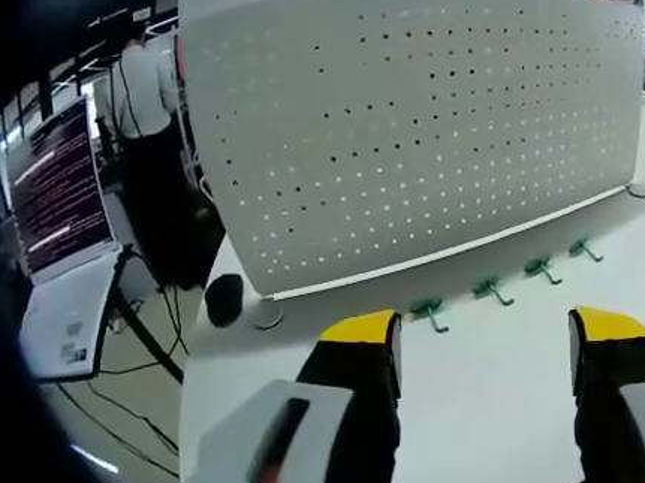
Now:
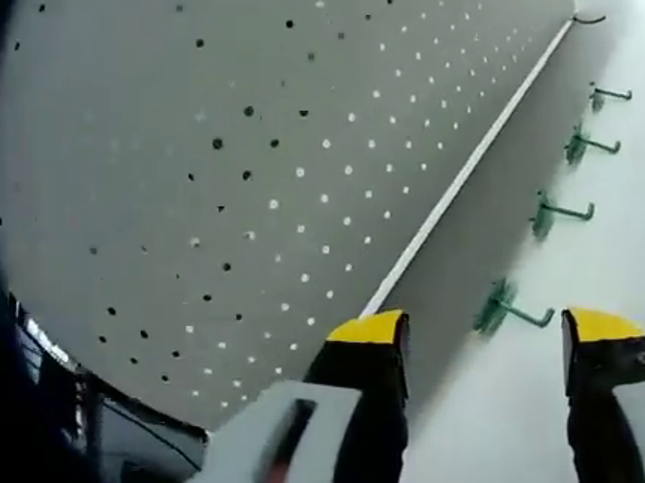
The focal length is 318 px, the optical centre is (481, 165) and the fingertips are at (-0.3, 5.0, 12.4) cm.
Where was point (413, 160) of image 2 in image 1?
[425, 225]
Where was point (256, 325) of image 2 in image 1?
[294, 240]
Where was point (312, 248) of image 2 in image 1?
[346, 229]
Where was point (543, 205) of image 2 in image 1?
[488, 284]
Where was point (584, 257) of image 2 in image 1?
[486, 320]
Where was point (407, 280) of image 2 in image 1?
[387, 278]
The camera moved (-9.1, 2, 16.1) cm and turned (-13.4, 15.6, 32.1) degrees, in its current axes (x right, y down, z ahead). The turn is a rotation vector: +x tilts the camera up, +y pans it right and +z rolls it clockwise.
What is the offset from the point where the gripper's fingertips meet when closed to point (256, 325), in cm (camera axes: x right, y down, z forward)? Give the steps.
In image 1: (294, 240)
Lens distortion: too large to triangulate
Estimated depth ≈ 14.9 cm
Right of the camera ≈ -14.7 cm
Down from the camera ≈ 10.5 cm
From the fingertips = (right, down, depth) - fingertips = (-14.7, 10.5, 14.9) - (-0.3, 5.0, 12.4) = (-14.4, 5.5, 2.5) cm
Would closing now pinch that exact spot? no
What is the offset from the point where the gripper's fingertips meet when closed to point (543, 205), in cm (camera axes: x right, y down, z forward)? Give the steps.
In image 1: (488, 284)
Lens distortion: small
Without the rotation = (488, 284) rotated by (13.4, -15.6, -32.1) degrees = (446, 211)
Parallax in x = 446 - 543 = -97 px
Pixels from centre = 446 - 481 = -35 px
Depth = (focal length · move right - pixels from centre · move ahead) / parallax = (318 · (-9.1) - (-35) · 16.1) / (-97) = (-2893.8 - (-563.5)) / (-97) = -2330.3 / (-97) = 24.0 cm
Right of the camera = (x - centre x) · depth / focal length = (543 - 481) · 24.0 / 318 = 4.7 cm
Down from the camera = (y - centre y) · depth / focal length = (205 - 165) · 24.0 / 318 = 3.0 cm
From the fingertips = (right, down, depth) - fingertips = (4.7, 3.0, 24.0) - (-0.3, 5.0, 12.4) = (5.0, -2.0, 11.6) cm
Would closing now pinch that exact spot? no
